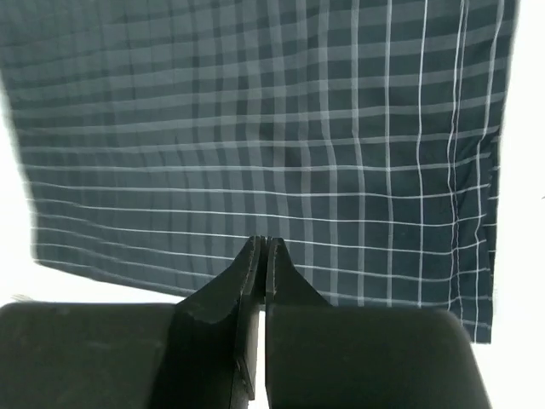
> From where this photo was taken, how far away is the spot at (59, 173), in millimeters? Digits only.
298
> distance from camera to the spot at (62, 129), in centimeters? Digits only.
28.2
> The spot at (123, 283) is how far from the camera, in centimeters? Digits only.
31.1
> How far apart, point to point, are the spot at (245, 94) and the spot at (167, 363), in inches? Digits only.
7.9
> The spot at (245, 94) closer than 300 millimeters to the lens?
yes
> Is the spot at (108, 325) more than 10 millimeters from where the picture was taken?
yes
